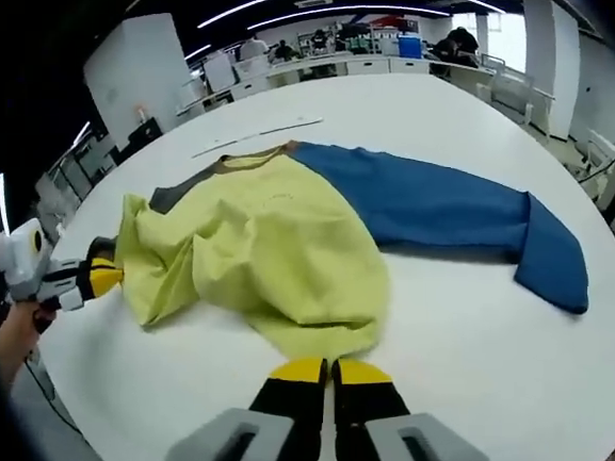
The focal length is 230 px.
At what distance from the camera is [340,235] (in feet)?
0.491

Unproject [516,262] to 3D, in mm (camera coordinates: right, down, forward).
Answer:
(166, 20, 121)

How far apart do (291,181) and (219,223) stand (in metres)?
0.098

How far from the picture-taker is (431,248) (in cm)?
15.3

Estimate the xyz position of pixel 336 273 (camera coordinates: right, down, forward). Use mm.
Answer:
(18, 27, 138)

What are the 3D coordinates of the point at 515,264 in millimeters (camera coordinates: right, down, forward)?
(164, 22, 120)

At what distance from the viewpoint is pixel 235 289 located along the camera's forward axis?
0.452ft

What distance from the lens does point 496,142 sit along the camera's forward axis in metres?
0.248

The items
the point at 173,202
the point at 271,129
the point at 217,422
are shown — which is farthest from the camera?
the point at 271,129

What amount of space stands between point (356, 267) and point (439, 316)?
0.210 feet

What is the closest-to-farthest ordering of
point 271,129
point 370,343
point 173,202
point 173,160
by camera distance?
point 370,343 < point 173,202 < point 271,129 < point 173,160

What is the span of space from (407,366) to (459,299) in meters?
0.058

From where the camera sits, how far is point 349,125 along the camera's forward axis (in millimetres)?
347

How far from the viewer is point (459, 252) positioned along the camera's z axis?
0.473ft

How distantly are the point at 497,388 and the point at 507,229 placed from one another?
133mm

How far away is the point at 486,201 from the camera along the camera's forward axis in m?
0.169

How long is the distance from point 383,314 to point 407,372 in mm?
39

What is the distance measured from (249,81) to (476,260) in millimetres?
2303

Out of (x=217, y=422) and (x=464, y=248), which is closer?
(x=217, y=422)

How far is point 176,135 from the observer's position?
75.8 cm

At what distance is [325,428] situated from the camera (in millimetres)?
88

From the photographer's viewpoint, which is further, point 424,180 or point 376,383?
point 424,180
